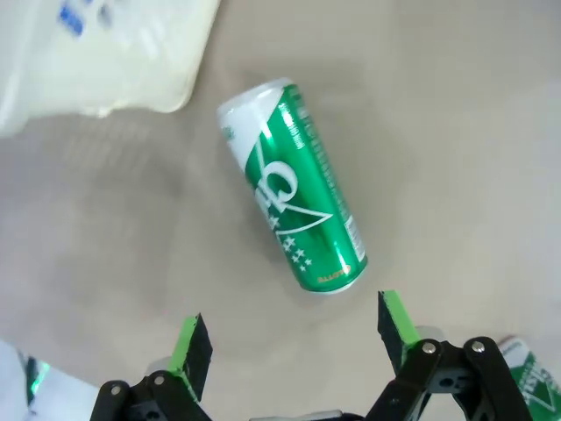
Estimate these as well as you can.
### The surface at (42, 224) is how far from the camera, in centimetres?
21.2 centimetres

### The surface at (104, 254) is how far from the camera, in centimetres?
22.4 centimetres

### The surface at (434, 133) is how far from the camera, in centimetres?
22.2 centimetres

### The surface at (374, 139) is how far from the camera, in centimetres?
21.9 centimetres

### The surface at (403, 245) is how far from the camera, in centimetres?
24.5 centimetres

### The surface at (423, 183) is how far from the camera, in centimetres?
23.2 centimetres

